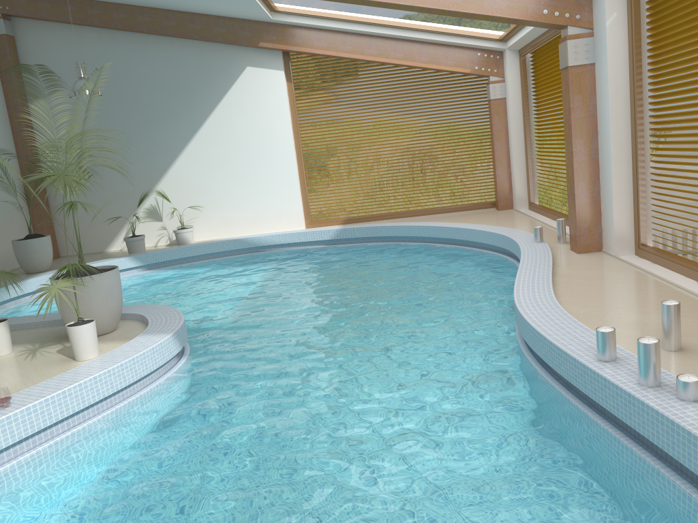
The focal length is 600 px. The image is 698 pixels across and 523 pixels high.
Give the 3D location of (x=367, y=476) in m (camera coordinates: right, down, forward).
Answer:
(0.11, 1.21, 3.41)

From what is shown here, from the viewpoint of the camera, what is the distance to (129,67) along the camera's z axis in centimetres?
1235

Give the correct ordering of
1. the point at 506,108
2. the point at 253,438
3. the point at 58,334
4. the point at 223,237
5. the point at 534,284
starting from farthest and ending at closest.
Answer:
the point at 223,237 > the point at 506,108 > the point at 58,334 > the point at 534,284 > the point at 253,438

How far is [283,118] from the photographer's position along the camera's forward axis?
488 inches

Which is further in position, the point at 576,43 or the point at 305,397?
the point at 576,43

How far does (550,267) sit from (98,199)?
10.0 m

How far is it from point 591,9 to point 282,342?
5032 millimetres

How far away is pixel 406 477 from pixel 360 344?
2.42 meters

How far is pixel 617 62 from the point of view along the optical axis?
652cm

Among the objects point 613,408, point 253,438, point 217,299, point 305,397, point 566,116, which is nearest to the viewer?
point 613,408

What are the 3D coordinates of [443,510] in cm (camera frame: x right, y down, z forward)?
(47, 124, 301)

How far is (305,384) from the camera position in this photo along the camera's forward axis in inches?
192

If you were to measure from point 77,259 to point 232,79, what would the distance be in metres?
4.91

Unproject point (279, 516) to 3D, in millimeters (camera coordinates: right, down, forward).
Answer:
(-358, 1320, 3126)

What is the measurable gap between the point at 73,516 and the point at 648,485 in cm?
306

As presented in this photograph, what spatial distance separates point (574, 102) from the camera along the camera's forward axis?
6981 millimetres

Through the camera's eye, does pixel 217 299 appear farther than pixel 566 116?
Yes

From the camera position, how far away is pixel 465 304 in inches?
261

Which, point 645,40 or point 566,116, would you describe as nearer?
point 645,40

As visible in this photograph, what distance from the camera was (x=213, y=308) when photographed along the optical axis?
7.89 metres

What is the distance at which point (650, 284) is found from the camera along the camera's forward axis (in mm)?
5617

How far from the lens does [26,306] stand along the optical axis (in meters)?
9.53

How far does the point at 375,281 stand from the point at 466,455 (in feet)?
16.1
